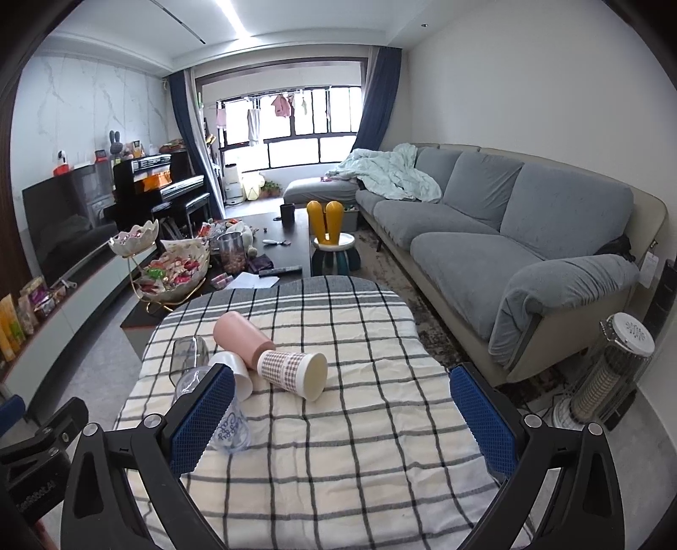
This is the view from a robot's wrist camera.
> Guess the length of the checked paper cup at pixel (299, 373). Report lengths in m.
0.11
> Camera-to-checked cloth at pixel (379, 463) range? Report lengths in m.
0.28
> What is the distance between the camera and the white cup at pixel (236, 361)? Report lengths in m.
0.36
> how far between the checked cloth at pixel (379, 463) and the white cup at pixel (236, 361)
Report lengths in m.
0.25
